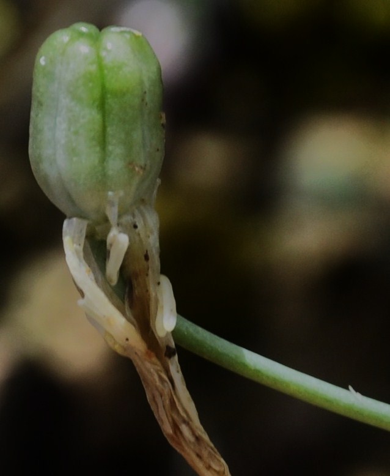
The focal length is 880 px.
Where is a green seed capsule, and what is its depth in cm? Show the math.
Position in the image: (97, 120)
Edge pixels: (95, 29), (95, 221)
Span in pixels = 221 - 29 = 192 px
Real span ≈ 1.3 cm
Depth = focal length · real span / span in pixels = 880 · 1.3 / 192 = 6.0 cm
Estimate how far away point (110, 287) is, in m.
0.060
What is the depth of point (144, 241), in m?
0.061
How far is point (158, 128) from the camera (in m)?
0.059
